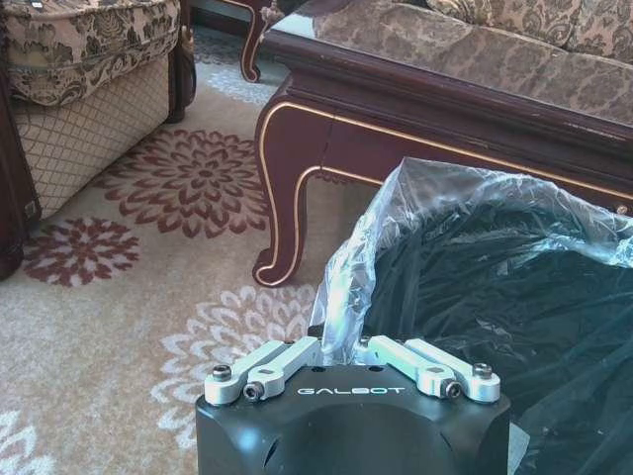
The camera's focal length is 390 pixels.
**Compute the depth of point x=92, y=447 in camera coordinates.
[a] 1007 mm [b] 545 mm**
b

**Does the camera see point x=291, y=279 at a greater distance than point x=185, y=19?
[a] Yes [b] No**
b

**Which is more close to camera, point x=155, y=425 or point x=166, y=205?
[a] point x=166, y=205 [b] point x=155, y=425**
b

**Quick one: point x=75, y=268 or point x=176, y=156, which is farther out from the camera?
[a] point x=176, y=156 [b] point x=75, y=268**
a

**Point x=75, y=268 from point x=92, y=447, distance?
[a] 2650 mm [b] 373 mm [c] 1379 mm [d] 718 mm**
b

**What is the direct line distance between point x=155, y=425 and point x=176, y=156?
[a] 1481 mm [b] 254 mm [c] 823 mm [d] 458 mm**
c

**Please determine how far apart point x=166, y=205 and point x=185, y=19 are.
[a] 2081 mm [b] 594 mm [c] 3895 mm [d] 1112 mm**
b

